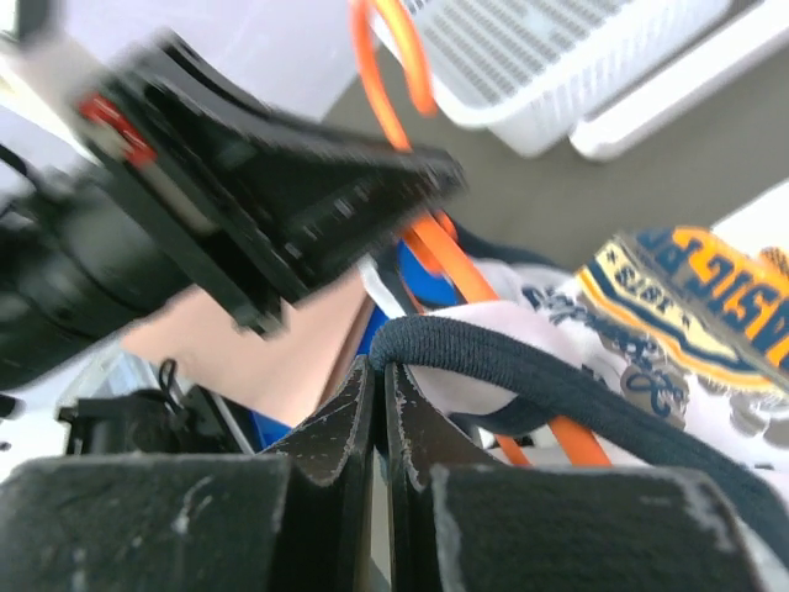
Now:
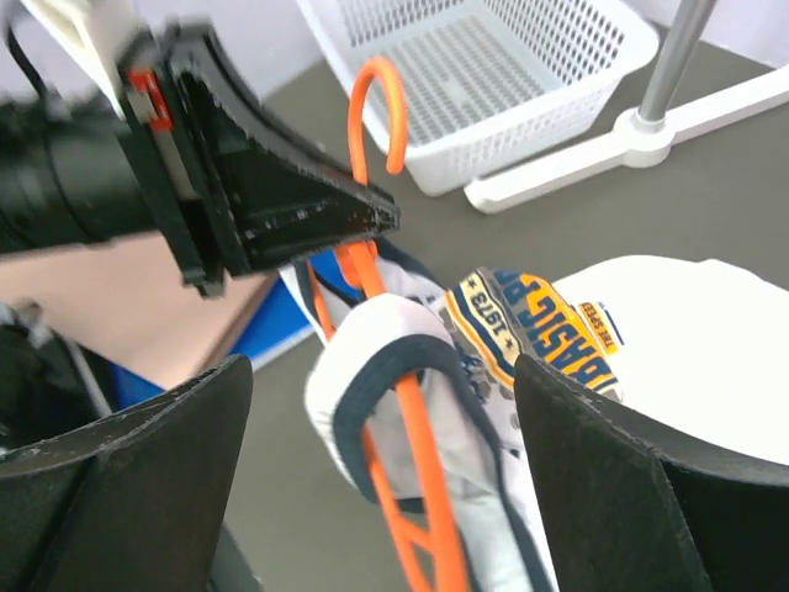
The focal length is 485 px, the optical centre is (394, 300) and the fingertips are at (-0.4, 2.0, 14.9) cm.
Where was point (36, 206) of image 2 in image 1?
[72, 298]
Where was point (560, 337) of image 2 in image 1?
[756, 302]
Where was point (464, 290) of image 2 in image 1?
[602, 265]
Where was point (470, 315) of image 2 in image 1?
[618, 295]
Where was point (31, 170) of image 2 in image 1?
[55, 264]
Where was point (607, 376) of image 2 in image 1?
out of view
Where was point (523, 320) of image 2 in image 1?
[694, 290]
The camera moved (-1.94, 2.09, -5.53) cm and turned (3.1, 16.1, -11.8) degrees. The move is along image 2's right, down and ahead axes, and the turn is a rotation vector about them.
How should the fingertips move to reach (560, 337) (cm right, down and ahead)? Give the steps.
In image 1: (756, 302)
Lens distortion: small
With the camera's turn undone = (756, 302) rotated by (-3.1, -16.1, 11.8) degrees = (570, 377)
Disparity in y = 377 - 337 = 40 px
Pixels from centre = 377 - 300 = 77 px
Depth = (focal length * move down - pixels from centre * move ahead) / disparity = (485 * 2.09 - 77 * (-5.53)) / 40 = (1013.65 - (-425.81)) / 40 = 1439.46 / 40 = 36.0 cm
Right of the camera = (x - centre x) * depth / focal length = (560 - 394) * 36.0 / 485 = 12.3 cm
Down from the camera = (y - centre y) * depth / focal length = (337 - 300) * 36.0 / 485 = 2.7 cm
Offset = (right, down, depth) - fingertips = (12.3, 2.7, 36.0) - (-0.4, 2.0, 14.9) = (12.7, 0.7, 21.1) cm
Between the fingers? no
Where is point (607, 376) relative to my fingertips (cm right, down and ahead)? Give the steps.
In image 1: out of view, so can't triangulate
Depth ≈ 32.9 cm
Right of the camera ≈ 14.6 cm
Down from the camera ≈ 5.2 cm
Offset = (right, down, depth) - fingertips = (14.6, 5.2, 32.9) - (-0.4, 2.0, 14.9) = (15.0, 3.2, 18.0) cm
Between the fingers? no
